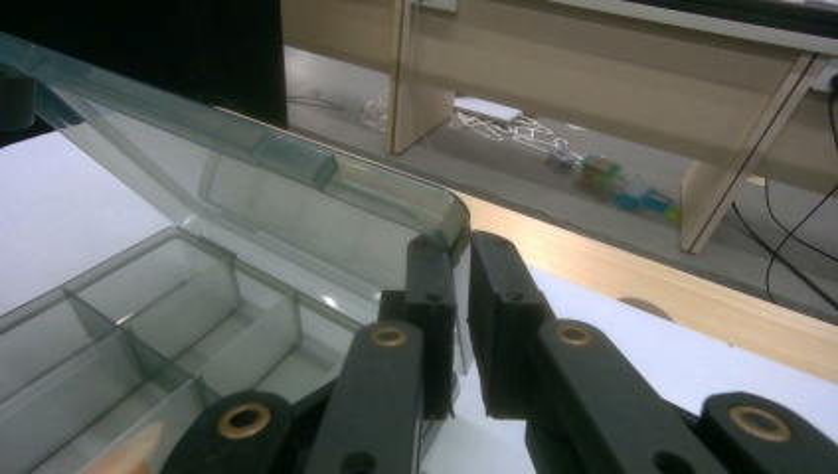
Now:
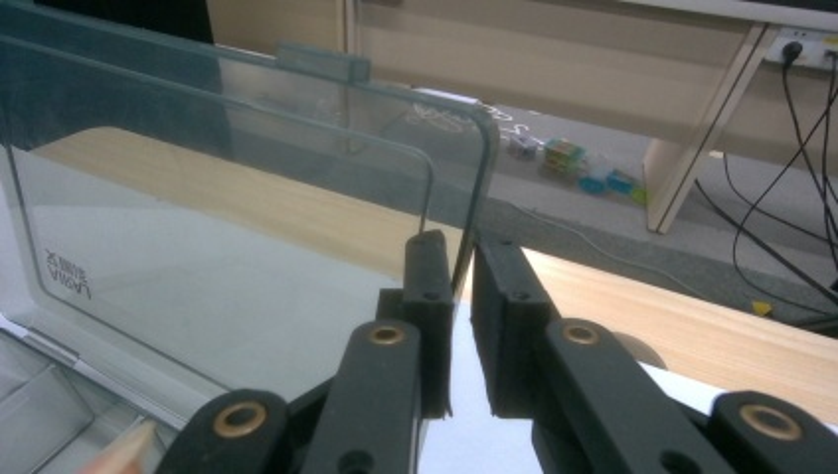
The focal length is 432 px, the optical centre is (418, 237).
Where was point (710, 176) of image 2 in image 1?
[750, 203]
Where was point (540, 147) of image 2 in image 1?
[578, 161]
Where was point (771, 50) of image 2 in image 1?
[819, 79]
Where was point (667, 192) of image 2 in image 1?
[702, 213]
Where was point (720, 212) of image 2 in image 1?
[756, 238]
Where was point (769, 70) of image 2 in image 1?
[816, 99]
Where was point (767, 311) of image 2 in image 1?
hidden
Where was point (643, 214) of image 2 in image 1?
[676, 234]
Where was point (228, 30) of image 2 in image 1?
[296, 30]
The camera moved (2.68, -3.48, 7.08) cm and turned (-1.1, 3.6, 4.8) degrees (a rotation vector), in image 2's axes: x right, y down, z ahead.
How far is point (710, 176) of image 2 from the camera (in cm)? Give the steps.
Match in image 1: (750, 203)
Lens distortion: small
Corrected for the turn = (750, 203) rotated by (1.1, -3.6, -4.8) degrees = (705, 171)
Parallax in x = 705 − 710 = -5 px, too small to triangulate
Depth ≈ 180.8 cm
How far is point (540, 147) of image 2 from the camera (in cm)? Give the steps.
Match in image 1: (578, 161)
Lens distortion: small
Corrected for the turn = (578, 161) rotated by (1.1, -3.6, -4.8) degrees = (541, 142)
Parallax in y = 142 − 147 = -5 px, too small to triangulate
Depth ≈ 191.1 cm
